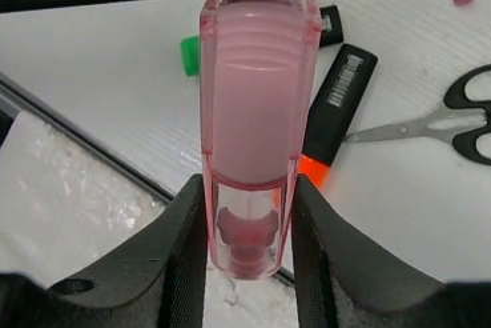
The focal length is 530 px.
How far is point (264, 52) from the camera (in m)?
0.114
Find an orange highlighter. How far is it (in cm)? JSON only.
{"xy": [334, 106], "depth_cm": 31.4}
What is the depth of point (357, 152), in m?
0.321
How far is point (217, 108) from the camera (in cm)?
12.2
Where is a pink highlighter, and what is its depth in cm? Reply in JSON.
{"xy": [258, 39], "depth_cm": 11.3}
